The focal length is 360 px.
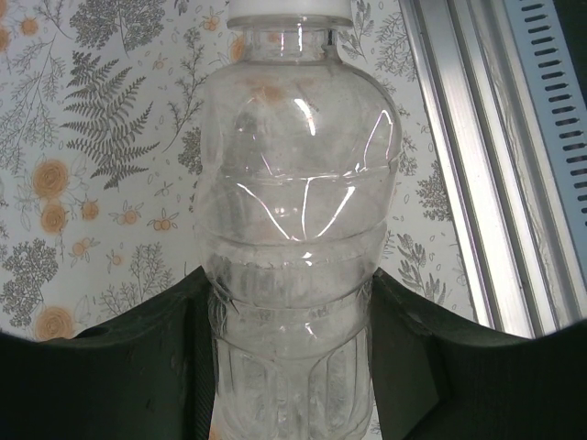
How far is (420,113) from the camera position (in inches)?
12.70

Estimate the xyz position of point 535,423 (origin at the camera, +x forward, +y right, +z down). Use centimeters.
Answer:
(4.1, 2.8, 2.3)

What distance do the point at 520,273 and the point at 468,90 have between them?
166mm

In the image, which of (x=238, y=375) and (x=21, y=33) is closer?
(x=238, y=375)

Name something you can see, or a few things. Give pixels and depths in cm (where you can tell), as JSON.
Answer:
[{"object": "white bottle cap", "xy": [289, 8]}, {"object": "aluminium rail", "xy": [477, 165], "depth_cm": 31.1}, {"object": "plain clear bottle", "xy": [293, 211]}]

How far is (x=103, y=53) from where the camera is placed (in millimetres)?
371

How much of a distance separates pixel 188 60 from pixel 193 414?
34.5 cm

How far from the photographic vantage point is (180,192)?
341 millimetres

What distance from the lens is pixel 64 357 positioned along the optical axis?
0.154ft

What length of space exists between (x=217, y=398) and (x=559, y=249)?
0.308 meters

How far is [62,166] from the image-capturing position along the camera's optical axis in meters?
0.360

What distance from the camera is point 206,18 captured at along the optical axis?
1.185 ft

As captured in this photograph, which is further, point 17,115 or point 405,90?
point 17,115

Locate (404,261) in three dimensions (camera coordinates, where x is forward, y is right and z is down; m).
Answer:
(0.308, 0.098, 0.035)

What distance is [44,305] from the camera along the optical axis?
343 mm

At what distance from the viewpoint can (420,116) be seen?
32.2 centimetres

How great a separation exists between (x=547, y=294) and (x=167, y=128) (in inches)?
14.51

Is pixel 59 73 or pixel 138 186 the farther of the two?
pixel 59 73
